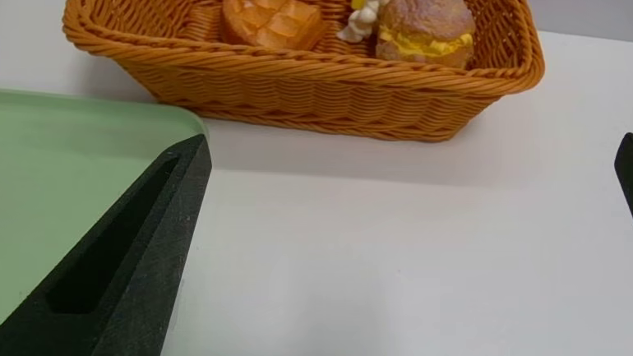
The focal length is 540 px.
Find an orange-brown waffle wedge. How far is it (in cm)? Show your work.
Position in the image: (271, 21)
Opposite edges: (222, 11), (323, 23)
Span in the image = sqrt((323 - 222)**2 + (23 - 11)**2) = 102 px
Actual span ~ 7.6 cm
Depth = focal length * actual span / span in the image = 540 * 7.6 / 102 = 40.2 cm
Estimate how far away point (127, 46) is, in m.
0.301
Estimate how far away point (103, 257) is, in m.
0.092
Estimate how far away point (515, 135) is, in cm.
42.5
